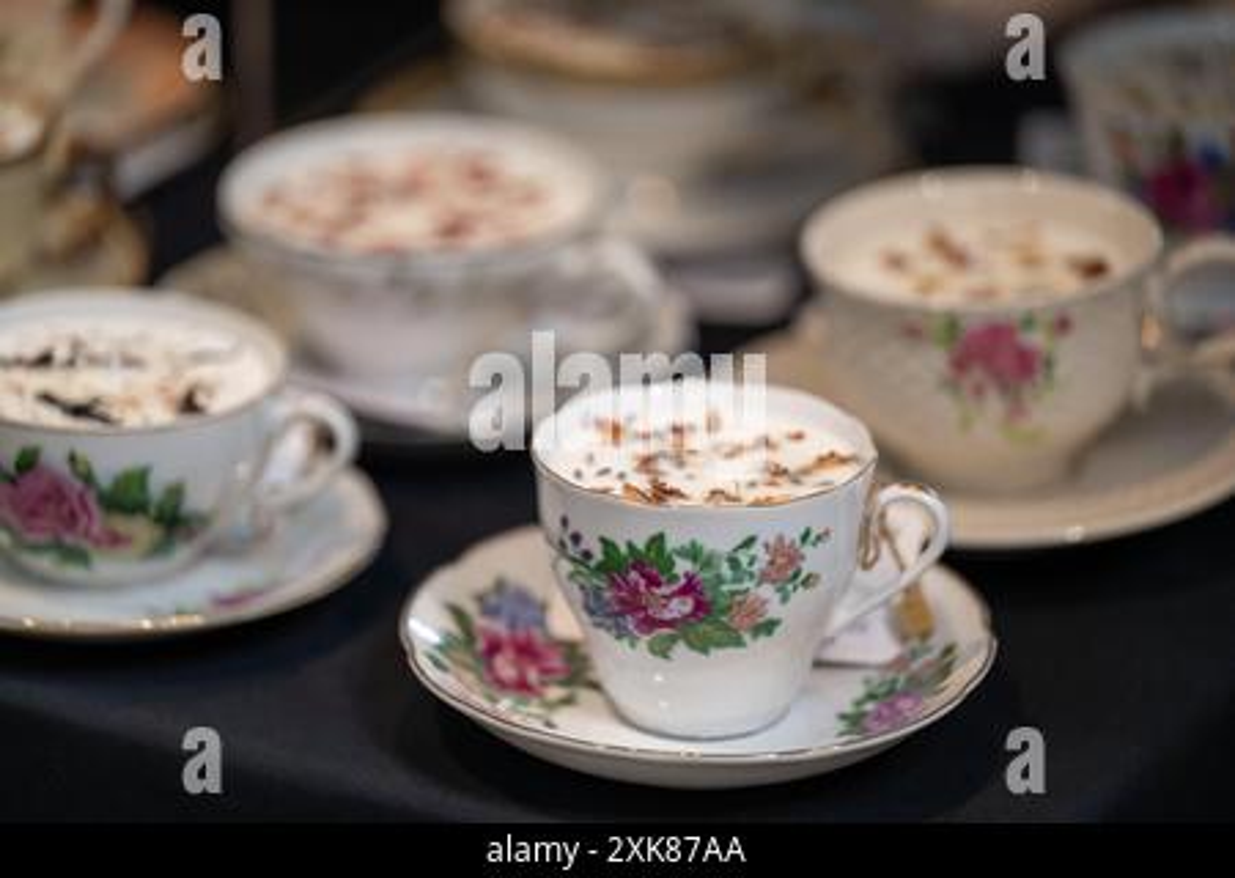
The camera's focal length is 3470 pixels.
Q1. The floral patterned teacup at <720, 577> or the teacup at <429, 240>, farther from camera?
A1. the teacup

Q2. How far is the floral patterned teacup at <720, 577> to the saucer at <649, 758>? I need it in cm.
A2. 4.4 cm

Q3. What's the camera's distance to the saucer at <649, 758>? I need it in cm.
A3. 78.3 cm

